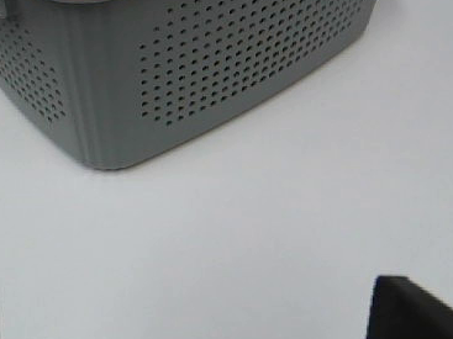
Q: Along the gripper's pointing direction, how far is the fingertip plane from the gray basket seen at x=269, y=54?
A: roughly 377 mm
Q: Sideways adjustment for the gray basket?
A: right: 76 mm
